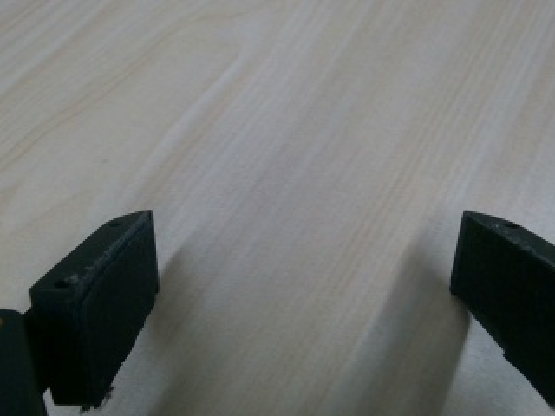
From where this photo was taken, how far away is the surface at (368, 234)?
10.9cm.

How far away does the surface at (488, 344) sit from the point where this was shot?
9.7cm.

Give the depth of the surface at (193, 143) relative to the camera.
12.2cm.

